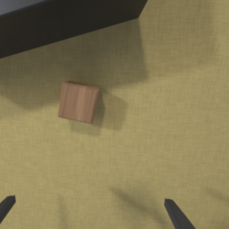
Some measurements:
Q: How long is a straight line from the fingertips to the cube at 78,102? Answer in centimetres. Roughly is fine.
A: 7 cm from the fingertips.
